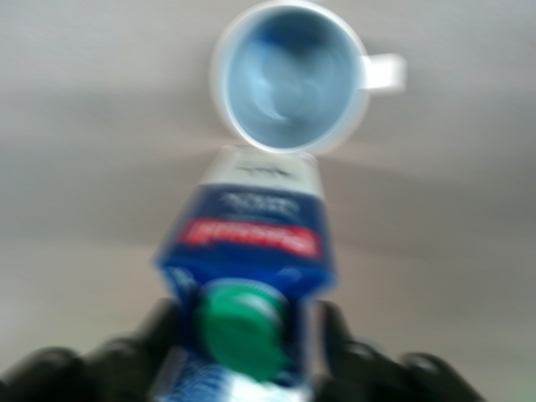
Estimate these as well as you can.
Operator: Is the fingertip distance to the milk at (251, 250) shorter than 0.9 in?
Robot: no
